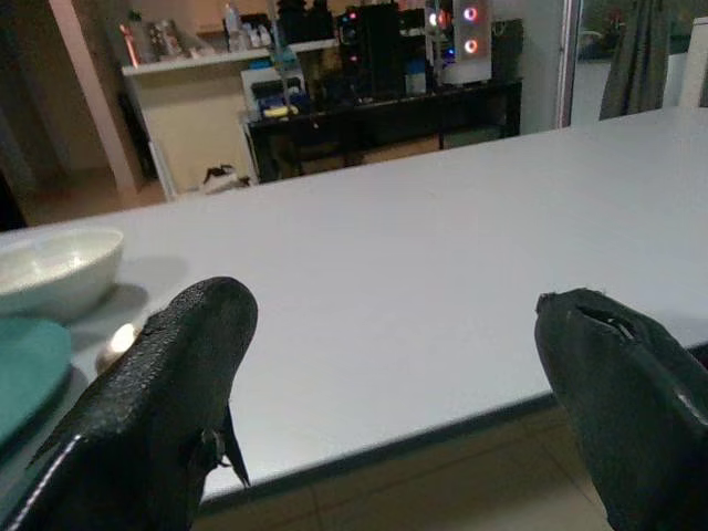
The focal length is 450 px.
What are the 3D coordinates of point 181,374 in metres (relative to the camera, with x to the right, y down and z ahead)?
(-0.026, 0.016, 0.066)

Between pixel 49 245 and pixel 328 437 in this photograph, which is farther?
pixel 49 245

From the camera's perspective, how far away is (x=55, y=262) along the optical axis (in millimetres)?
485

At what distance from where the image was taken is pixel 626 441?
69 millimetres

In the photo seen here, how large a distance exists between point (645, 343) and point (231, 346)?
72 millimetres

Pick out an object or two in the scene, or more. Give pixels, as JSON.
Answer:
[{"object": "bowl", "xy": [55, 267]}]

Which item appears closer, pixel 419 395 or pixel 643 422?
pixel 643 422

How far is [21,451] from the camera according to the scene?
281 millimetres

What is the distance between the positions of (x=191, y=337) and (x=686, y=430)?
0.074m

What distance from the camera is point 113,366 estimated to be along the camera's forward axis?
0.067 meters

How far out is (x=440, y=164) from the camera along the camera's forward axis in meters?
0.856

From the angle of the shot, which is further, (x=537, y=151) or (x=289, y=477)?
(x=537, y=151)

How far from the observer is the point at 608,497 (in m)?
0.075

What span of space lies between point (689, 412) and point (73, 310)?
0.465m

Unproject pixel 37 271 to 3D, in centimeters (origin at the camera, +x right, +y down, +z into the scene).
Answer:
(-33.9, 0.8, 47.4)

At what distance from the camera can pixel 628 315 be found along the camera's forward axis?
7.9cm

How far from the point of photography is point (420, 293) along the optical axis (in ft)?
1.332
